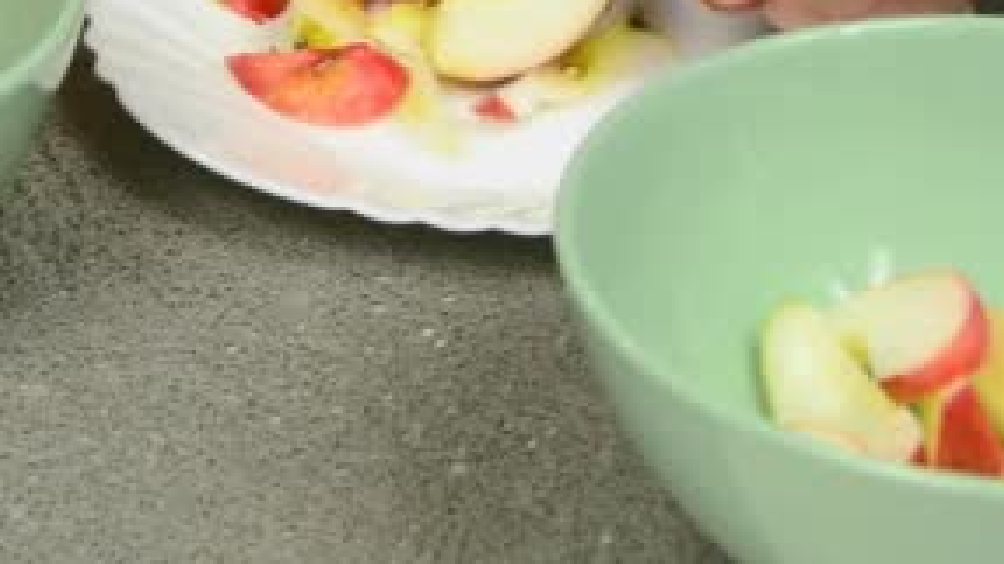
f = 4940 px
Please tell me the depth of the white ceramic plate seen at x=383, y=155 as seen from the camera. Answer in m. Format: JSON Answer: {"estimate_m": 1.38}
